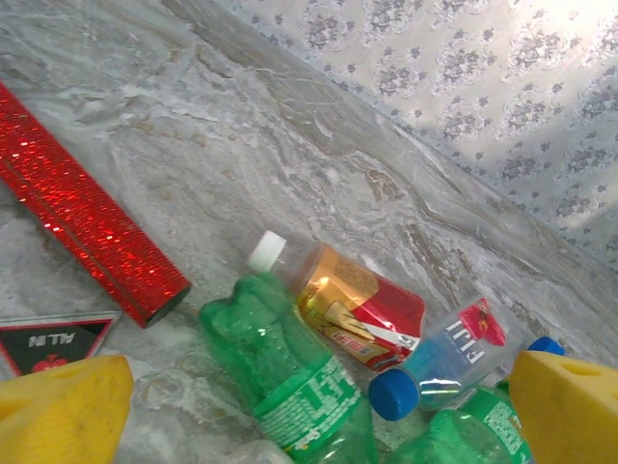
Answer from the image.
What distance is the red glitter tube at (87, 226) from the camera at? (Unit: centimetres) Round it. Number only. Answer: 22
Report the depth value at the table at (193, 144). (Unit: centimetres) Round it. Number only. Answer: 34
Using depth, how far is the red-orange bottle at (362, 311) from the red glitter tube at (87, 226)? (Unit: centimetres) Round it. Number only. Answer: 18
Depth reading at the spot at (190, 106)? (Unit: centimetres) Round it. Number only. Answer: 36
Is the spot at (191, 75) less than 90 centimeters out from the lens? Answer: Yep.
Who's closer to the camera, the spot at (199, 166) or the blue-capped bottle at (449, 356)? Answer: blue-capped bottle at (449, 356)
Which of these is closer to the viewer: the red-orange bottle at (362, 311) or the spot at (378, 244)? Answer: red-orange bottle at (362, 311)
